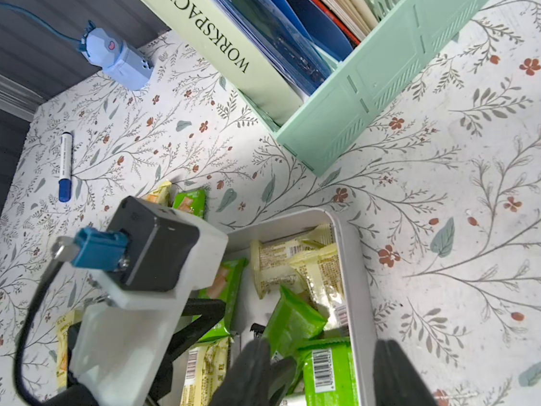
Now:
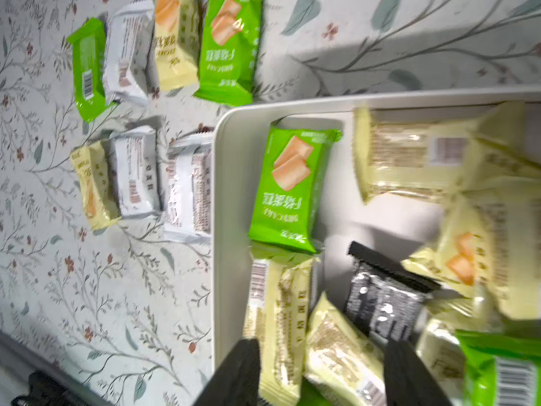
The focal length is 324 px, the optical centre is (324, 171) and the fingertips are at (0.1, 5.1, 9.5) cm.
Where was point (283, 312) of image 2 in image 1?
[206, 377]
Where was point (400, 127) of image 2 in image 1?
[272, 246]
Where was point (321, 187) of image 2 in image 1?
[236, 296]
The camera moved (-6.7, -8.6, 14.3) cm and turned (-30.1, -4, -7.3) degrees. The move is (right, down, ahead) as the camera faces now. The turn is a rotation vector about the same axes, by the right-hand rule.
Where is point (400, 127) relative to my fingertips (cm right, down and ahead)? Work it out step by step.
Same point in image 1: (272, 246)
Lens distortion: small
Without the rotation = (272, 246) rotated by (30.1, 4, 7.3) degrees = (296, 66)
Disparity in x = 296 - 400 = -104 px
Pixels from centre = 296 - 324 = -28 px
Depth = (focal length * move right - pixels from centre * move ahead) / disparity = (324 * (-6.7) - (-28) * 14.3) / (-104) = (-2170.8 - (-400.4)) / (-104) = -1770.4 / (-104) = 17.0 cm
Right of the camera = (x - centre x) * depth / focal length = (400 - 324) * 17.0 / 324 = 4.0 cm
Down from the camera = (y - centre y) * depth / focal length = (127 - 171) * 17.0 / 324 = -2.3 cm
From the fingertips = (right, down, depth) - fingertips = (4.0, -2.3, 17.0) - (0.1, 5.1, 9.5) = (3.9, -7.4, 7.5) cm
Is that point where the fingertips would close? no
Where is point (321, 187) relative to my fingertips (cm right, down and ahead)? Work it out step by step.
Same point in image 1: (236, 296)
Lens distortion: small, but non-square pixels can throw off triangulation
Depth by eye ~ 20.6 cm
Right of the camera = (x - centre x) * depth / focal length = (321 - 324) * 20.6 / 324 = -0.2 cm
Down from the camera = (y - centre y) * depth / focal length = (187 - 171) * 20.6 / 324 = 1.0 cm
From the fingertips = (right, down, depth) - fingertips = (-0.2, 1.0, 20.6) - (0.1, 5.1, 9.5) = (-0.3, -4.1, 11.1) cm
Is that point where the fingertips would close? no
